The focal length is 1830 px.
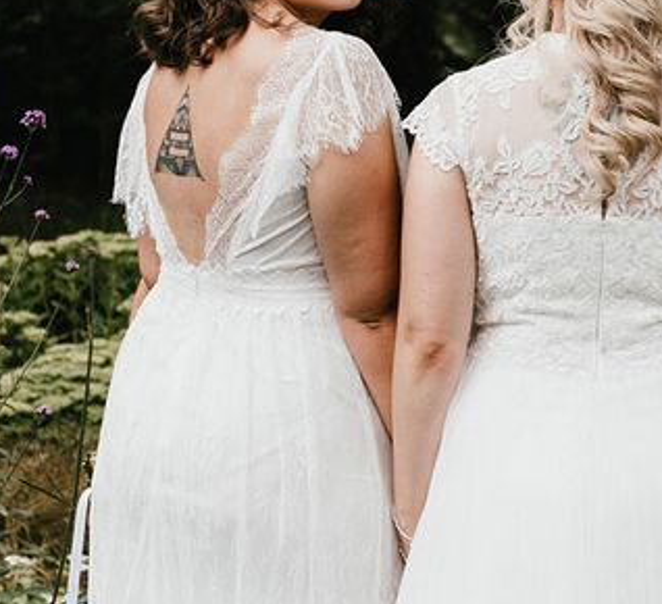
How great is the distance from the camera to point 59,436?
7.18 m

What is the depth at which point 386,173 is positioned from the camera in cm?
342

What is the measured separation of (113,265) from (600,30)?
24.7 feet

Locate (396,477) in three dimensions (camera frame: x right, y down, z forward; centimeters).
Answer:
(12, 32, 338)

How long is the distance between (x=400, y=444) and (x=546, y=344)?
33 centimetres

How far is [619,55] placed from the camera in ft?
10.1

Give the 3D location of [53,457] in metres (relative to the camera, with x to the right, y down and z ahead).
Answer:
(-1.02, 0.57, 6.77)

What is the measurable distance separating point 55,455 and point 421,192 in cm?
386

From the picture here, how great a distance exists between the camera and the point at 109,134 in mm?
20129

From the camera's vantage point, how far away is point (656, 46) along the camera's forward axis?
123 inches

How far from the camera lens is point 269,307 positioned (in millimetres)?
3490

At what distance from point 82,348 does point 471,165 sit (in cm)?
554

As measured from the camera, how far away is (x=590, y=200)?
3.13 meters

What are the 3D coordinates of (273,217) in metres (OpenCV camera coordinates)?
(-0.11, -0.16, 3.44)

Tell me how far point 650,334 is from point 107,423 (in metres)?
1.13

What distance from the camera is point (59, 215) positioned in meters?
17.0

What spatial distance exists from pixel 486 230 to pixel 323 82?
1.47 feet

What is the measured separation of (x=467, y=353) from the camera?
332 centimetres
